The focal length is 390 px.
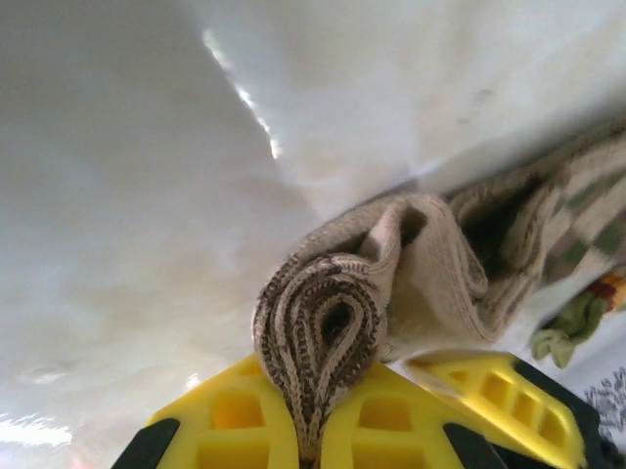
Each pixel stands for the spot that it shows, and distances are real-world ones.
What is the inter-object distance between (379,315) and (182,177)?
47 millimetres

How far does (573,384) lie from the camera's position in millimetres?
676

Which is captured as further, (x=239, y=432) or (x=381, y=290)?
(x=381, y=290)

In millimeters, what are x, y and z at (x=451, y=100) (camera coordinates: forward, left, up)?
(76, -29, 28)

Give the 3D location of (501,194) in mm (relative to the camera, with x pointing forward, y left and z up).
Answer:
(104, -53, 12)

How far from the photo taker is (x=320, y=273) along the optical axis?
0.264 ft

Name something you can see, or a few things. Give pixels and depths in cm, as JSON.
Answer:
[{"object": "argyle sock", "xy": [323, 322], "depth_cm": 8.1}]

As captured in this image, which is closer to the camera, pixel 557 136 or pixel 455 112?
pixel 455 112

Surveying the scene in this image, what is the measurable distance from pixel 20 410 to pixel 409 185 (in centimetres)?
10.1

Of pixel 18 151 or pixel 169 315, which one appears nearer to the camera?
pixel 18 151

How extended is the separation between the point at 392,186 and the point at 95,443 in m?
0.108

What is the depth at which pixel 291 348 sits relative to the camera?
0.077 meters

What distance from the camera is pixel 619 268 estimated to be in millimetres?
241

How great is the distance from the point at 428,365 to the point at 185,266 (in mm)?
104

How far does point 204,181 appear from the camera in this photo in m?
0.064

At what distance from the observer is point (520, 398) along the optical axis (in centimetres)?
14.0

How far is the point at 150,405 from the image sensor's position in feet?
0.353

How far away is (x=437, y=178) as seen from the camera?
93 millimetres
